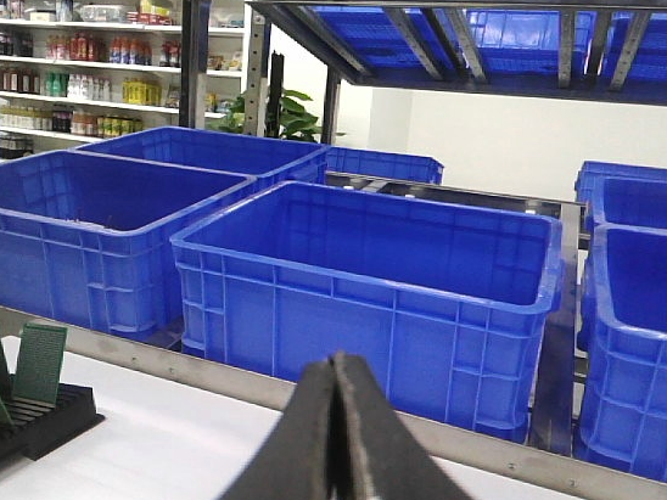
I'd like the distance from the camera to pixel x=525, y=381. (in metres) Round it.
Approximately 0.61 m.

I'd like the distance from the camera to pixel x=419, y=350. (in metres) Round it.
Approximately 0.62 m.

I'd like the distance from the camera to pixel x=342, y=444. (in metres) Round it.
Approximately 0.09 m.

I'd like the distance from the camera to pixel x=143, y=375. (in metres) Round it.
Approximately 0.75 m.

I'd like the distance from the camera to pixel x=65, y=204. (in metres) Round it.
Approximately 1.13 m.

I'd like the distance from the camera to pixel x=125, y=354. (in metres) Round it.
Approximately 0.77 m.

